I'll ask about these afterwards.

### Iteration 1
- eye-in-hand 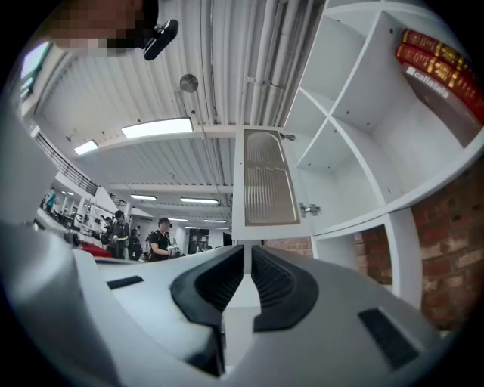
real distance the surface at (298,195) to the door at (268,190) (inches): 5
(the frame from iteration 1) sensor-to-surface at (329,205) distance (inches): 17

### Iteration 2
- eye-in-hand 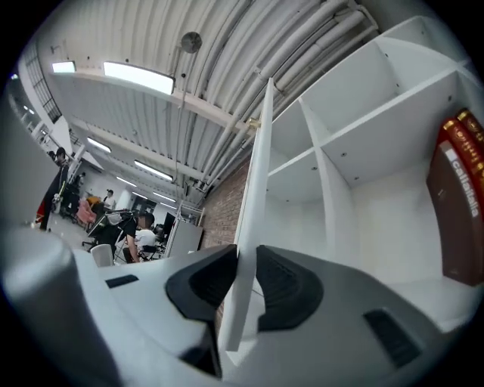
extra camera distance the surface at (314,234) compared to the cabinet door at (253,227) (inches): 10
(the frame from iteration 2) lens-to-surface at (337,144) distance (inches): 8
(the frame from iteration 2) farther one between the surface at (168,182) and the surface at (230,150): surface at (168,182)
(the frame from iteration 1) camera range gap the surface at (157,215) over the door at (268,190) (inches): 168
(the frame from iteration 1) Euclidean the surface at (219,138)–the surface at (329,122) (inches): 75
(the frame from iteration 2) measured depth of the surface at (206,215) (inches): 107
